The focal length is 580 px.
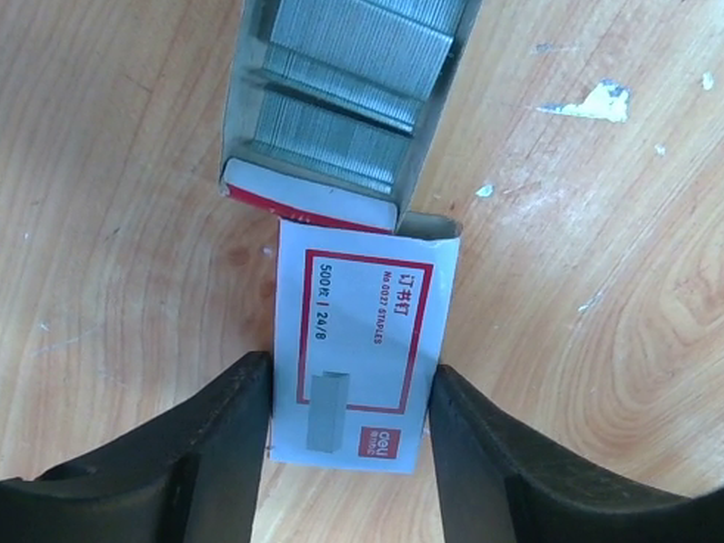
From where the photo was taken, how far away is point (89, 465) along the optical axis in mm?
73

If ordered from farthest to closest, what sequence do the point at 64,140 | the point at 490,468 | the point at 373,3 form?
the point at 64,140 → the point at 373,3 → the point at 490,468

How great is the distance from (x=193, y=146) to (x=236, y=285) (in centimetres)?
3.4

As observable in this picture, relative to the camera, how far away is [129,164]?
126 mm

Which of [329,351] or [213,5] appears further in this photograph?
[329,351]

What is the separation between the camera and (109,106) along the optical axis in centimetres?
12.0

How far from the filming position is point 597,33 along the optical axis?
0.371 ft

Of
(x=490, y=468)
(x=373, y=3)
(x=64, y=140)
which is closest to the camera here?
(x=490, y=468)

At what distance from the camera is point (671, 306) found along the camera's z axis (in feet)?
0.462

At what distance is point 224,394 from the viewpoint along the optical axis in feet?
0.361

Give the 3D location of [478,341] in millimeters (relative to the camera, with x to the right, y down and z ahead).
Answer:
(29, 18, 146)

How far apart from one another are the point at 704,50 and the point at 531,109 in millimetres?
34

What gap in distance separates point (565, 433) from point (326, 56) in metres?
0.118

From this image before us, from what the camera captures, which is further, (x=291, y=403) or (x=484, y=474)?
(x=291, y=403)

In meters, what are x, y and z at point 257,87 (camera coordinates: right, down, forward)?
(-0.020, -0.035, 0.111)

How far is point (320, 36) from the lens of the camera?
105 mm

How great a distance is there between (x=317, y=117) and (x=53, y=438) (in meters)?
0.124

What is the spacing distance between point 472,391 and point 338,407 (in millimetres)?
39

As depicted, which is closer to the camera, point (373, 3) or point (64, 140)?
point (373, 3)

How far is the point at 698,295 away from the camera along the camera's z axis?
13.9cm

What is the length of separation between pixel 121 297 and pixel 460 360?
0.087 metres

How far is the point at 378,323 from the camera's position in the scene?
0.426ft

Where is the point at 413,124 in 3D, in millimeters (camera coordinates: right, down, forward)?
(10, -28, 113)
